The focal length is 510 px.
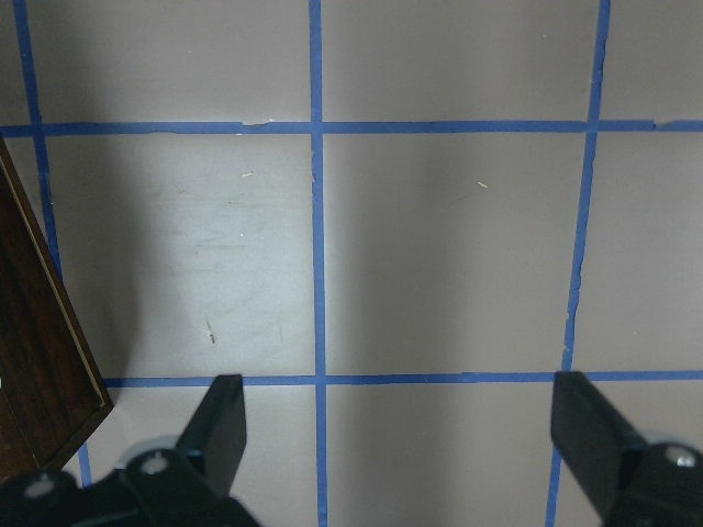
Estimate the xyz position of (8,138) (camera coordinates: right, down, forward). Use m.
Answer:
(-0.297, -0.104, 0.432)

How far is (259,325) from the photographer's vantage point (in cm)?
47.8

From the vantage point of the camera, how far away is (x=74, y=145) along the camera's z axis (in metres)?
0.435

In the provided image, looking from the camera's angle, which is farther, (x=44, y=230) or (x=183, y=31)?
(x=44, y=230)

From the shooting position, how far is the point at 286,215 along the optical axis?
0.454 m

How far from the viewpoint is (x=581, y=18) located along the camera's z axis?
418 millimetres

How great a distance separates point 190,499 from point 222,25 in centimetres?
40.9

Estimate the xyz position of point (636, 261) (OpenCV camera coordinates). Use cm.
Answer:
(25.4, 0.0, 47.1)

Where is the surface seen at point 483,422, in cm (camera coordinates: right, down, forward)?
(12.2, 15.9, 50.8)

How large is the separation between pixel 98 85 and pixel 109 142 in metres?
0.046

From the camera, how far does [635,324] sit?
48.6 centimetres

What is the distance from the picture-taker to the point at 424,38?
16.56 inches

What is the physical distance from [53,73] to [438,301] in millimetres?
382

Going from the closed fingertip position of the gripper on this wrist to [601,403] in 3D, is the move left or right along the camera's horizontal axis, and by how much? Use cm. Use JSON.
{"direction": "right", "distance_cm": 4.7}

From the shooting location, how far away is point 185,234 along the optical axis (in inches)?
17.95

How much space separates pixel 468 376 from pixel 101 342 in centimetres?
34.7

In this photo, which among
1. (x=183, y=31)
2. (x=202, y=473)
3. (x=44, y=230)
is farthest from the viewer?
(x=44, y=230)

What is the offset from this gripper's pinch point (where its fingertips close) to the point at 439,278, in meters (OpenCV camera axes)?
(0.062, -0.024, 0.312)

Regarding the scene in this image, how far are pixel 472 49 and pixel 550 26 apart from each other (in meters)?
0.066

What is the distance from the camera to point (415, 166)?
1.463 ft

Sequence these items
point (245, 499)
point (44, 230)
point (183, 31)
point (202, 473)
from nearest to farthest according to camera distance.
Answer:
point (202, 473), point (183, 31), point (44, 230), point (245, 499)

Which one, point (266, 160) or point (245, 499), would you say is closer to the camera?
point (266, 160)

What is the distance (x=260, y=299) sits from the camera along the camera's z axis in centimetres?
47.2

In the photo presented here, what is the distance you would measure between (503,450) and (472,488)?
0.170 feet

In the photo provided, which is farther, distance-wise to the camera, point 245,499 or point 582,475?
point 245,499

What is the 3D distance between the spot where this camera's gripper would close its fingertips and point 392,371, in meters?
0.341

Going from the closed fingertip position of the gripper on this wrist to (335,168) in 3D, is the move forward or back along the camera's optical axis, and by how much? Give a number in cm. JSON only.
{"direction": "forward", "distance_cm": 28.6}
